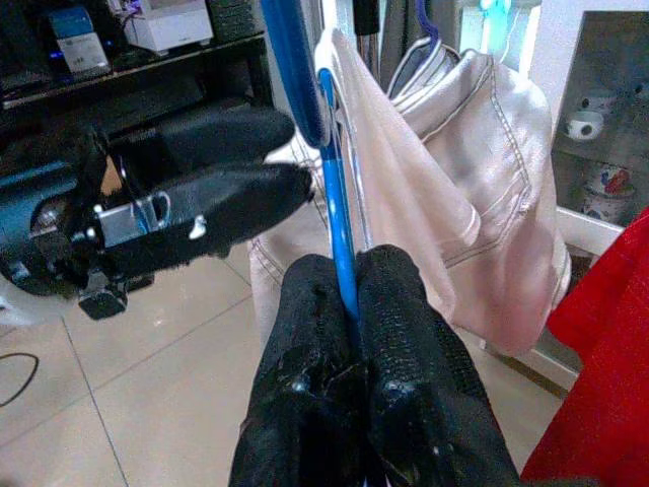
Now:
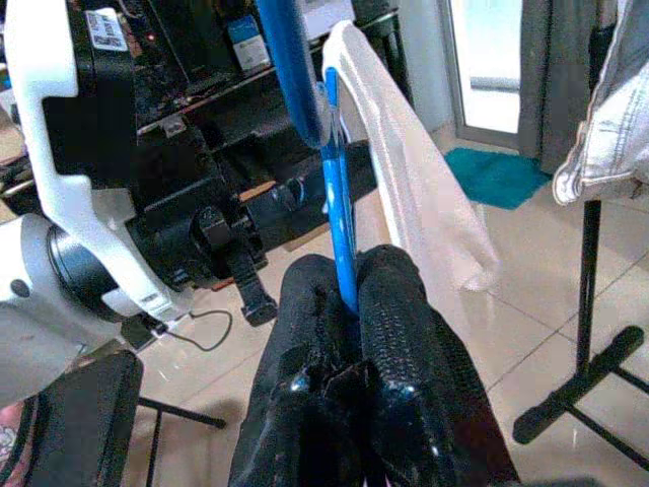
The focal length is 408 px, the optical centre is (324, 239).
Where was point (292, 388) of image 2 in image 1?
on the gripper
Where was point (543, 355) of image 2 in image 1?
hidden
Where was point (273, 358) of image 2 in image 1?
on the gripper
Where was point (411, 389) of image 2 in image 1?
on the gripper
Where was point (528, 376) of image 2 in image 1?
hidden
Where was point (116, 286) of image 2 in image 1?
out of view
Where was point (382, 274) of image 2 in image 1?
on the gripper
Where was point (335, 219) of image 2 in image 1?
moved
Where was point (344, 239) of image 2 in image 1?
moved
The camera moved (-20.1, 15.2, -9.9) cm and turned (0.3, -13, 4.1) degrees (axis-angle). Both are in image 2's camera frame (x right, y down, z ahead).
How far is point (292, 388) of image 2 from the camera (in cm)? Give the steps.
Match in image 1: it moves with the camera, so can't triangulate
Estimated depth ≈ 5.9 cm
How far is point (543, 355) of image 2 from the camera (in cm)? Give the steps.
Match in image 1: hidden, so can't triangulate
Estimated depth ≈ 95.8 cm
